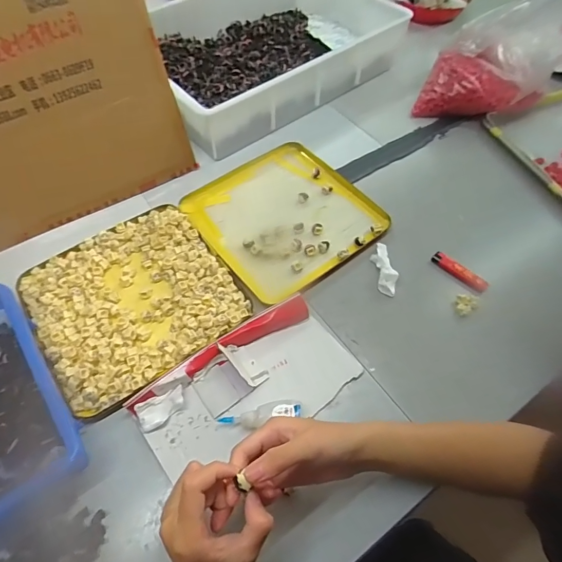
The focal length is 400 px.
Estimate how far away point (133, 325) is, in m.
0.51
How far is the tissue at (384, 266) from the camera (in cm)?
54.9
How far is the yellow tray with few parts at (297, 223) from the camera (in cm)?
61.1
